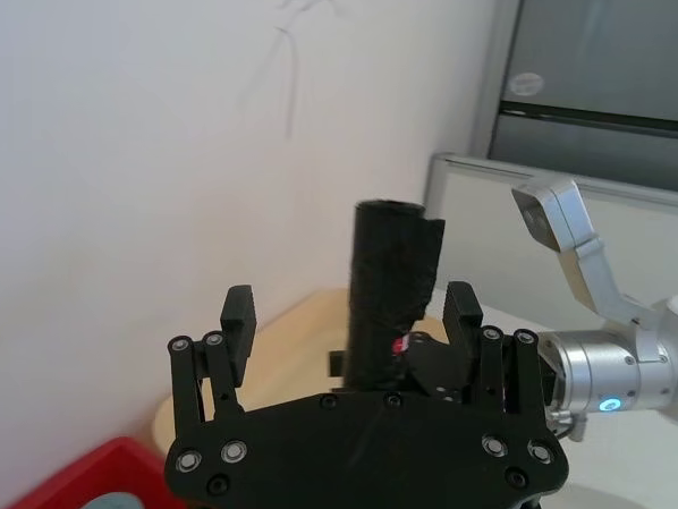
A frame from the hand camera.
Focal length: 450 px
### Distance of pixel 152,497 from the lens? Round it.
around 0.37 m

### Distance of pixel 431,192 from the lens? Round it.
around 0.88 m

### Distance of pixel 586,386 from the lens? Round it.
around 0.30 m

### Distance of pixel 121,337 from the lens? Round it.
around 0.39 m

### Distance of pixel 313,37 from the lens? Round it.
around 0.46 m

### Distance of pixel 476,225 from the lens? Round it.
around 0.85 m

